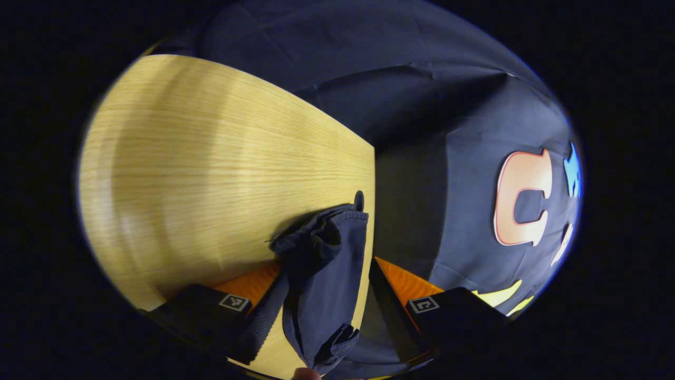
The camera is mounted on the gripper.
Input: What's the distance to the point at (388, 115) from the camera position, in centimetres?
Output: 38.4 cm
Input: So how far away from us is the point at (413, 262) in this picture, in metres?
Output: 0.363 m
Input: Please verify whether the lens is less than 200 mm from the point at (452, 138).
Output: no
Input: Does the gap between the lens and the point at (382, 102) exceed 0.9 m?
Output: no
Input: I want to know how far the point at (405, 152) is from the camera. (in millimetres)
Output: 372 mm
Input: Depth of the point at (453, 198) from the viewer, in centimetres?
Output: 30.1 cm
